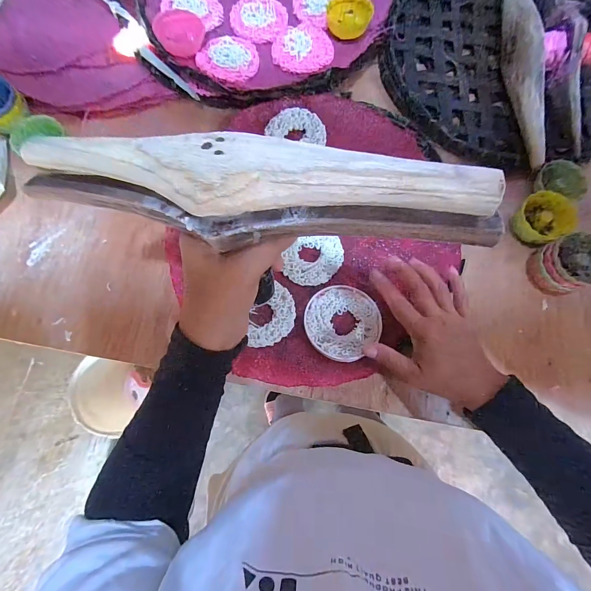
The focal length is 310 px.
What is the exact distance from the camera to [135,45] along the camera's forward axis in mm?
439

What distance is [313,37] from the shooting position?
420mm

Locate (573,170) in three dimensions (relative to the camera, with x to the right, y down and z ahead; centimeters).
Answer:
(35.2, -15.9, 39.7)

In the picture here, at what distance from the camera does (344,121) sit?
0.420 metres

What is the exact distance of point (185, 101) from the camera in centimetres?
44.4

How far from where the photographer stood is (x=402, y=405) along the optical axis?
359mm

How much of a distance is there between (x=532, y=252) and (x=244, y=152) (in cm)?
39.9

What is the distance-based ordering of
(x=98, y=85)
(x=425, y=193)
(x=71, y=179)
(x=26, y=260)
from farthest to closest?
(x=98, y=85)
(x=26, y=260)
(x=71, y=179)
(x=425, y=193)

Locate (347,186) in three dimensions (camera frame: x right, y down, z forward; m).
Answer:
(0.026, -0.054, 0.156)

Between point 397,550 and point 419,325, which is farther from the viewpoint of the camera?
point 419,325

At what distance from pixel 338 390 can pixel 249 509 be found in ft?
0.507

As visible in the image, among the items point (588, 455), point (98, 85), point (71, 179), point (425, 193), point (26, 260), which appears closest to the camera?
point (425, 193)

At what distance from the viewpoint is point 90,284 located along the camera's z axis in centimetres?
38.4

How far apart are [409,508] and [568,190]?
43.5 cm

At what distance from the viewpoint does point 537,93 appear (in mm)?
389

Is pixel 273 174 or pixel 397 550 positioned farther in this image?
pixel 397 550

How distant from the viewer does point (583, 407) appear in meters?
0.360

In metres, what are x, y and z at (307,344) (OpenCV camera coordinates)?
(0.013, 0.056, 0.360)

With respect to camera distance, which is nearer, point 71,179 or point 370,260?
point 71,179

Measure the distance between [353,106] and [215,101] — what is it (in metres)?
0.191

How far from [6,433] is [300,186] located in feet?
3.104

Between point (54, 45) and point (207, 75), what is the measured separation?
0.791 ft

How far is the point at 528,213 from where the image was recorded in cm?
39.5
